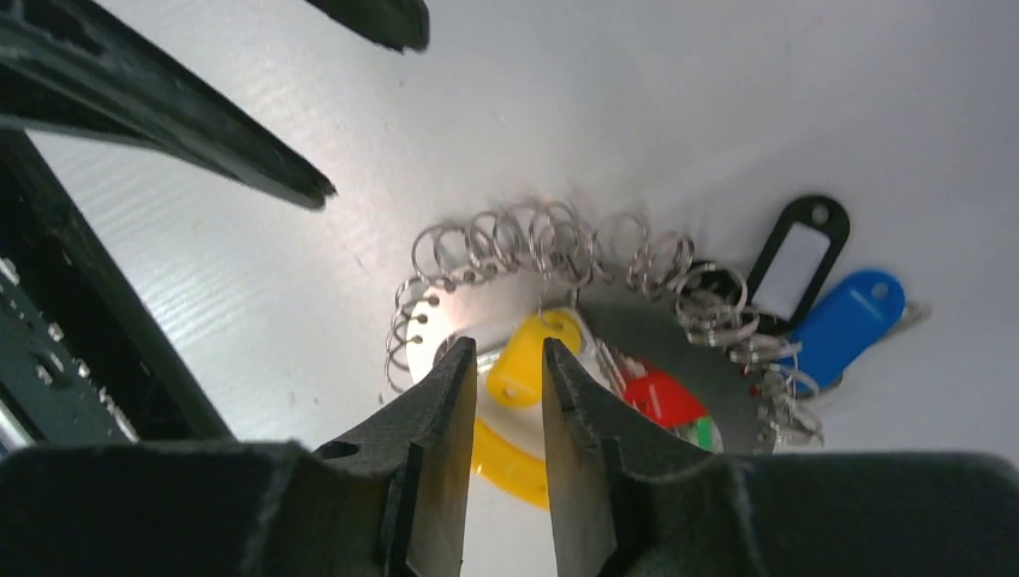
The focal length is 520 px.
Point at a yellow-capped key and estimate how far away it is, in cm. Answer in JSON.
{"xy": [514, 378], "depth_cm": 18.7}
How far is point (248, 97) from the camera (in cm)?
17.6
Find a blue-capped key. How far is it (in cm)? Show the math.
Position in the image: (851, 319)
Edge pixels: (801, 370), (893, 276)
Apparent size = sqrt((893 - 801)^2 + (370 - 276)^2) = 132 px
Physical size: about 4.3 cm
Depth = focal length * physical size / apparent size = 520 * 4.3 / 132 = 16.9 cm
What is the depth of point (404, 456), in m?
0.07
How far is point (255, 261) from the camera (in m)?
0.19
